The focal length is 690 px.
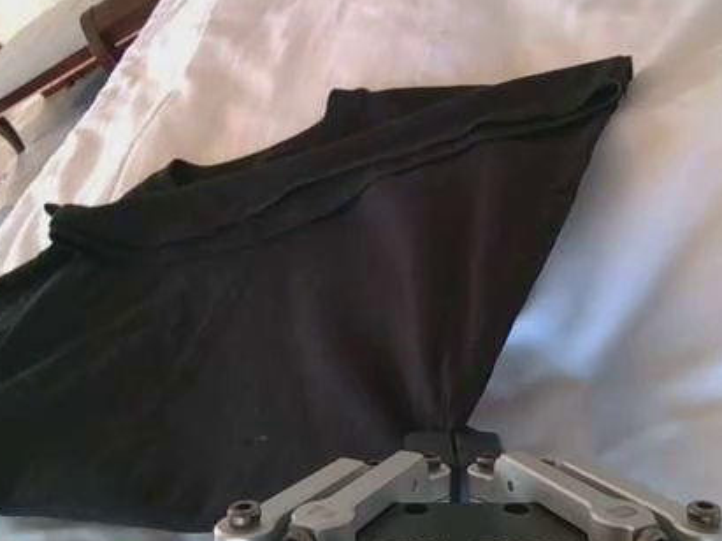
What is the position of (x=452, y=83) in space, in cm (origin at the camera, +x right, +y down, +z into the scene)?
(6.4, -13.0, 47.9)

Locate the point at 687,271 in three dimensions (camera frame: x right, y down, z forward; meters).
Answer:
(0.129, 0.000, 0.261)

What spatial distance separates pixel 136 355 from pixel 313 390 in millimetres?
135

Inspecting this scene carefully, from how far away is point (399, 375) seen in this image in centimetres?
28.9

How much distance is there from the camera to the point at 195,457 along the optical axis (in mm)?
329

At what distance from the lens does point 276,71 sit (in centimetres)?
66.4

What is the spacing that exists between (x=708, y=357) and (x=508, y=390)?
81 mm

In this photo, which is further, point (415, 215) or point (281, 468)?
point (415, 215)

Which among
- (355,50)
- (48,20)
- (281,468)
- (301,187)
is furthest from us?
(48,20)

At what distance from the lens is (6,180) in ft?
12.166

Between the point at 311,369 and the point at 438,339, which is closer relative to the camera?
the point at 438,339

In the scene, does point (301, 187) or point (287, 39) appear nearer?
point (301, 187)

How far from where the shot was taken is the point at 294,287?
14.60 inches

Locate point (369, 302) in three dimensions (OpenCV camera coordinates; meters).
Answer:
(0.005, 0.016, 0.330)

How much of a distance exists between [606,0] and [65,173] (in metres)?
0.638

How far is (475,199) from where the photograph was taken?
338 millimetres

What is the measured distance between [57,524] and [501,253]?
0.285m

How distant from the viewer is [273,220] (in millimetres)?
414

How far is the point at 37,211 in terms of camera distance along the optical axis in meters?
0.804

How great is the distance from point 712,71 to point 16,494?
1.339 ft

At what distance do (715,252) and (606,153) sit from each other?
94 mm

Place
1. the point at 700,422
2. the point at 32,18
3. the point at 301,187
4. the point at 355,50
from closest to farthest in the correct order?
the point at 700,422 < the point at 301,187 < the point at 355,50 < the point at 32,18

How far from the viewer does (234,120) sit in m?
0.640
